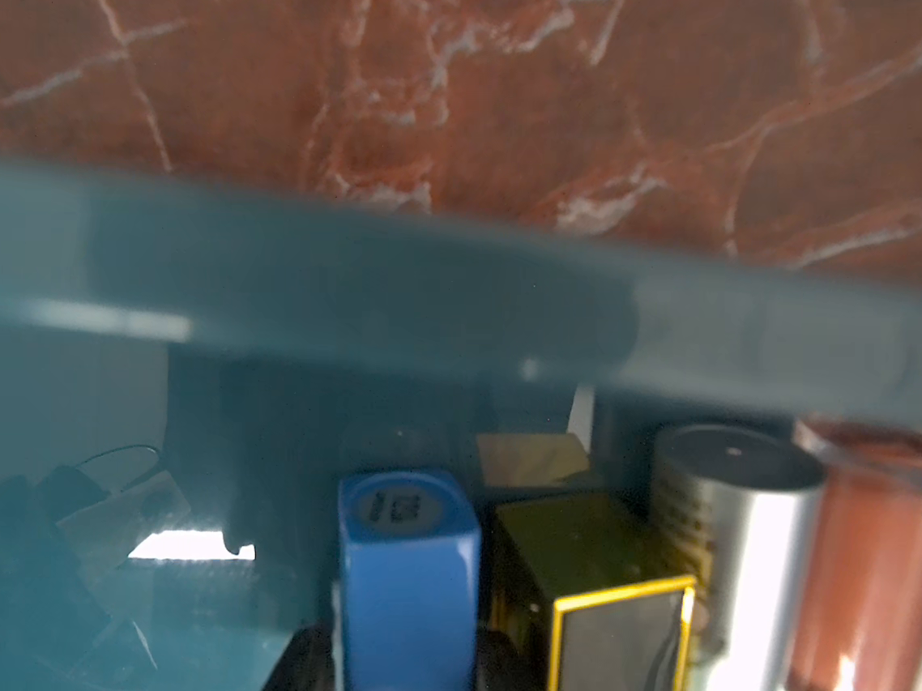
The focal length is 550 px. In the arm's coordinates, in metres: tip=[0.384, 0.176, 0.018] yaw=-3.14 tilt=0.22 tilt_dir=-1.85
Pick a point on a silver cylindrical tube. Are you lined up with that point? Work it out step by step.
Silver cylindrical tube: at (735, 484)
Going straight down, the gripper lands at: (399, 651)
Gap right in the image ≈ 0.047 m
Gap up in the image ≈ 0.035 m
Image right, in the arm's axes = (cos(yaw), sin(yaw)) = (cos(-3.14), sin(-3.14)) = (-1.000, -0.002)
Image up, in the arm's axes = (-sin(yaw), cos(yaw)) = (0.002, -1.000)
Move = gap right * image right + gap up * image up = 0.047 * (-1.000, -0.002) + 0.035 * (0.002, -1.000) = (-0.047, -0.035) m
Target = tip + move = (0.384, 0.176) + (-0.047, -0.035) = (0.337, 0.141) m
Distance to move = sqrt((-0.047)^2 + (-0.035)^2) = 0.059 m
Lined up (within 0.02 m)? 0.059 >= 0.02, so no
